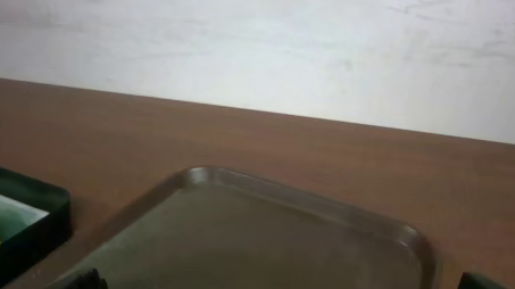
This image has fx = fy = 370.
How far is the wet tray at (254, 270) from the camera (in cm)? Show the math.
True size ≈ 31.9 cm
Edges: (80, 263), (437, 263)
Apparent size = 437 - 80 = 357 px
Distance from the camera = focal length · true size / apparent size = 370 · 31.9 / 357 = 33.1 cm
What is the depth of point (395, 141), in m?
0.56
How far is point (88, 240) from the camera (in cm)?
34.7
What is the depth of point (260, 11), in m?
0.59
